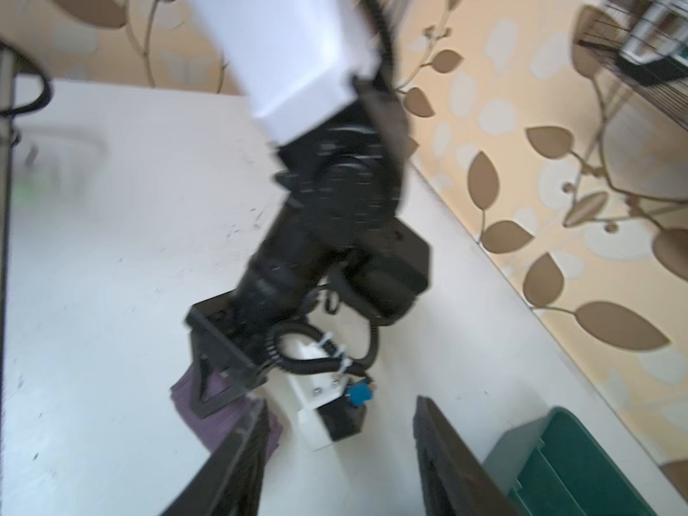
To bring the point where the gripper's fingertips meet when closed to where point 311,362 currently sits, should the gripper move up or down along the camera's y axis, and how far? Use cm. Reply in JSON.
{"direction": "down", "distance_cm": 2.2}

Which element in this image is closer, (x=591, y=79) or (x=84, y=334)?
(x=84, y=334)

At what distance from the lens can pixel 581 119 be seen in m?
0.47

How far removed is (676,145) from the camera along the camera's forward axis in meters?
0.39

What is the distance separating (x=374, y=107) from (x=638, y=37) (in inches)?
14.71

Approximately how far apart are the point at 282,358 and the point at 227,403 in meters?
0.07

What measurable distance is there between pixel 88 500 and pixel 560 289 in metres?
0.69

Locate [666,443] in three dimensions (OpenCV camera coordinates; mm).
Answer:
(506, 273, 464)

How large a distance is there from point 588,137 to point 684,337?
310 mm

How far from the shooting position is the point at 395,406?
0.36m

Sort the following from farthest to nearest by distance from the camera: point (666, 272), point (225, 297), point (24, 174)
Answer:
point (666, 272), point (24, 174), point (225, 297)

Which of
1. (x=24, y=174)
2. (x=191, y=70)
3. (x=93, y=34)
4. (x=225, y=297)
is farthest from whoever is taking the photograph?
(x=191, y=70)

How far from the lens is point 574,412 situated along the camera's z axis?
45.3 centimetres

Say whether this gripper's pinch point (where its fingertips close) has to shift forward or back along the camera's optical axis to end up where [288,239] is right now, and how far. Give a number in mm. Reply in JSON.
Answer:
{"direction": "forward", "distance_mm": 103}

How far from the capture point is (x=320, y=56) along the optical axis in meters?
0.12

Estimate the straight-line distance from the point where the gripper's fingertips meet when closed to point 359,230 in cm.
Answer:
9.6

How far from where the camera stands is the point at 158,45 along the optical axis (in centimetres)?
54.1

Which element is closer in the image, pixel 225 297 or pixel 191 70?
pixel 225 297

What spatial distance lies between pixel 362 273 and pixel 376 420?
0.21m

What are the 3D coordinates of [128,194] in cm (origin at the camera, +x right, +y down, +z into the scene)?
(-29.2, -8.1, 38.7)

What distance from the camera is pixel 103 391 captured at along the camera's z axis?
265 mm

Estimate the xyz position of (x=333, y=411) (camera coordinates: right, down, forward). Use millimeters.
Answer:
(-8, 107, 218)

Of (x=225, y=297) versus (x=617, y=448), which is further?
(x=617, y=448)

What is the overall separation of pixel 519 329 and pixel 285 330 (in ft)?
1.53

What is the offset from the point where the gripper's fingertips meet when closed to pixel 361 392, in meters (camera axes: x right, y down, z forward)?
(0.016, 0.048, 0.128)

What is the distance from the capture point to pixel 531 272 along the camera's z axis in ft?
1.89

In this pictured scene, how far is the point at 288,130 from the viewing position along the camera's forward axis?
0.14 m
